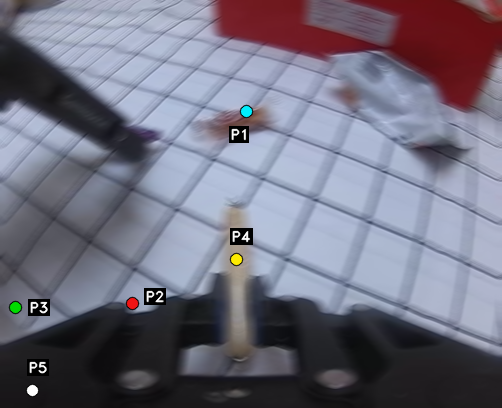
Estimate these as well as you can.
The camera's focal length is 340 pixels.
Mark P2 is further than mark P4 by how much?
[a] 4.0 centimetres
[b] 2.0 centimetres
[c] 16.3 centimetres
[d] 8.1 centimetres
[a]
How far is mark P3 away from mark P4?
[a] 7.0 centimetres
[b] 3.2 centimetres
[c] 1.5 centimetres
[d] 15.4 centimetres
[d]
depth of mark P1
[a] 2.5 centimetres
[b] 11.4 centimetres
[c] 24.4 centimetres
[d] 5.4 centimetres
[c]
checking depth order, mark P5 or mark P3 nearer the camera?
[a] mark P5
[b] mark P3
[a]
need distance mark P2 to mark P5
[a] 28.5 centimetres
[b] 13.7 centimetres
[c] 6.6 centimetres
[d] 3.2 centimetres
[b]
